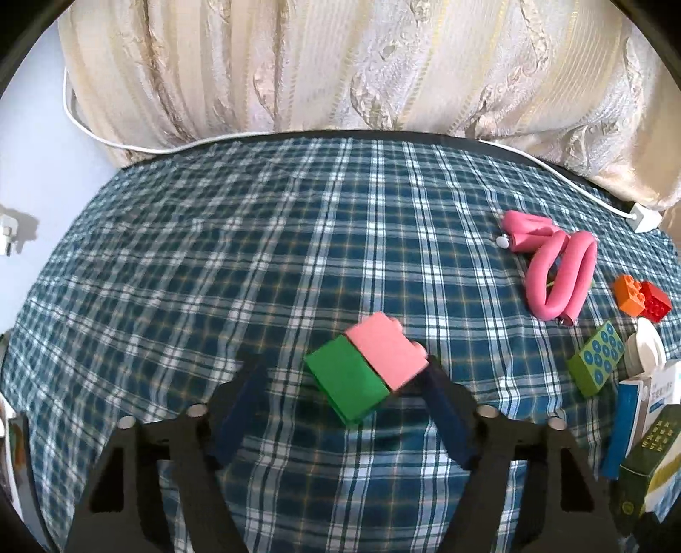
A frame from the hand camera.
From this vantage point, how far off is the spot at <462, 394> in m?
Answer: 0.080 metres
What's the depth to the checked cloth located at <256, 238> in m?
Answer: 0.186 metres
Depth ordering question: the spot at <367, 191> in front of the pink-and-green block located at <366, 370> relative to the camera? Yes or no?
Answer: no
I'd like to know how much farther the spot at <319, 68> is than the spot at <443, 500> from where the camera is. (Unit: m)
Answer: 0.155 metres
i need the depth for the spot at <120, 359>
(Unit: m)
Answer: 0.126 metres
